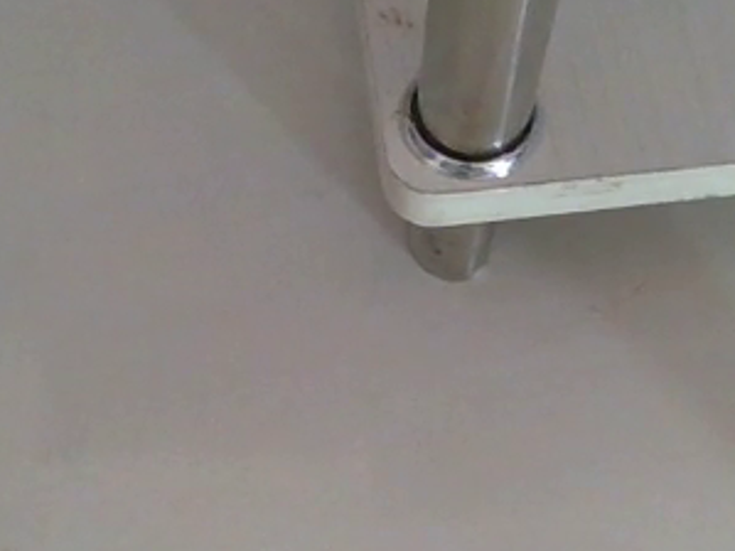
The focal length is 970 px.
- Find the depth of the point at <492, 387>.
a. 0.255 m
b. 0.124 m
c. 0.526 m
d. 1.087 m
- a
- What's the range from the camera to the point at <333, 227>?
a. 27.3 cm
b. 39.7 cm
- a
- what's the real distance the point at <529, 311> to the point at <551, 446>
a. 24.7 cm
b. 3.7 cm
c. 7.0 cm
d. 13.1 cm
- b
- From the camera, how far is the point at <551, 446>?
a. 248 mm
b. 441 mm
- a
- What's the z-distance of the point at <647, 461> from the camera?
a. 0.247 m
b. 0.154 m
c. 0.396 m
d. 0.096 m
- a
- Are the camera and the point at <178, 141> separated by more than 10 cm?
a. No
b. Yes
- b
